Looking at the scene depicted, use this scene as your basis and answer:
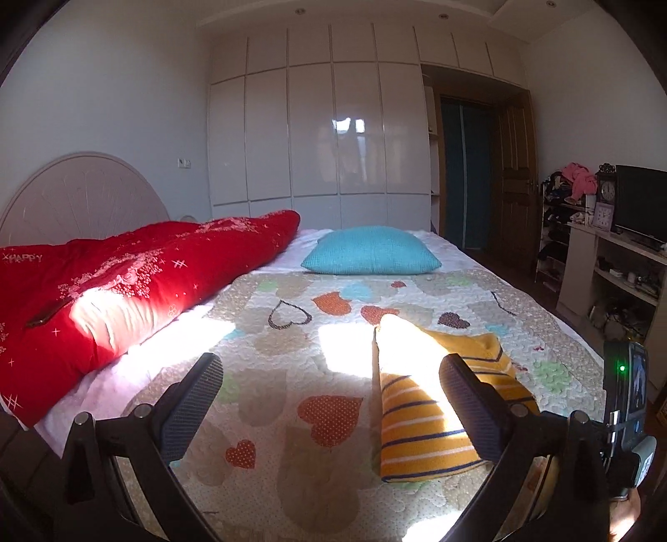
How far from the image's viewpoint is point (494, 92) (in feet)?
6.55

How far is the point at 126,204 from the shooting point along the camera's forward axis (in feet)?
3.85

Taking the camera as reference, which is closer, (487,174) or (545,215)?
(545,215)

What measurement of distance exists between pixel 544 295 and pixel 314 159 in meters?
2.44

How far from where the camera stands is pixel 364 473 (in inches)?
8.77

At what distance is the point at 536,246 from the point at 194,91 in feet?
12.12

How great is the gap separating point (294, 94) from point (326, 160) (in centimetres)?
75.6

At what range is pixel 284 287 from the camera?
2.422 ft

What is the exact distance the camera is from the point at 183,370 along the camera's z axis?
397mm

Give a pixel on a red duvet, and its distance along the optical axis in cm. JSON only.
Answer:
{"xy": [125, 288], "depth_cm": 44.7}

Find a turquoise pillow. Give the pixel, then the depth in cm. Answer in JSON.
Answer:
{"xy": [371, 250], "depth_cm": 78.6}

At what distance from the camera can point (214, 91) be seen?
6.305 ft

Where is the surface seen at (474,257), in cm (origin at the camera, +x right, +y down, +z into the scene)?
(177.3, -25.3, 281.3)

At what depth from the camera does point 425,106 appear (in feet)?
6.24

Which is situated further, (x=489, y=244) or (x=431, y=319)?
(x=489, y=244)

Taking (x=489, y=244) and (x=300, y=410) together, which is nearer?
(x=300, y=410)

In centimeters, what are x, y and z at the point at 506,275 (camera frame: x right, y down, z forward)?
(182.0, -3.0, 220.9)

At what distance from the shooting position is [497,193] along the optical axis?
265.6 cm

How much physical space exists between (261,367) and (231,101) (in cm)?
262.1
